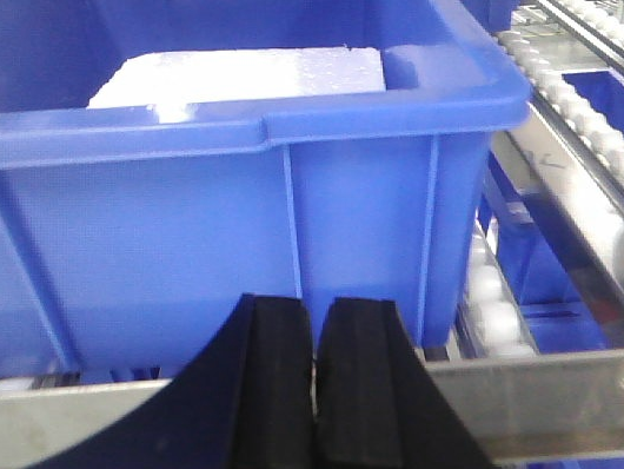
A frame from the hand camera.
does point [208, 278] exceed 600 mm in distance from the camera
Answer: No
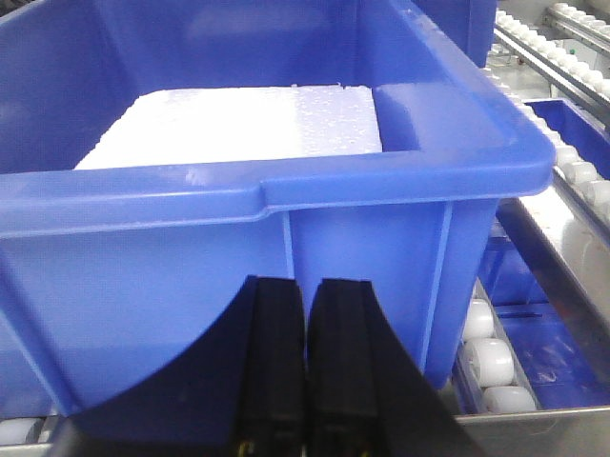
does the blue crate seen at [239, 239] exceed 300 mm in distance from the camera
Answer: No
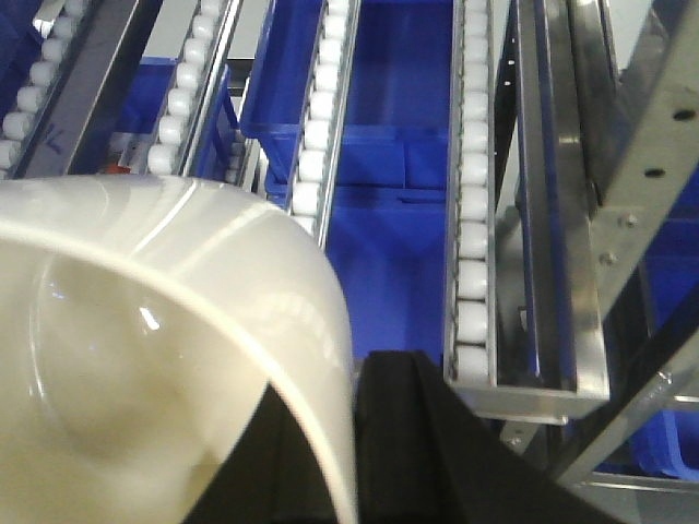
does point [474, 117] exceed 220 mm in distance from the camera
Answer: Yes
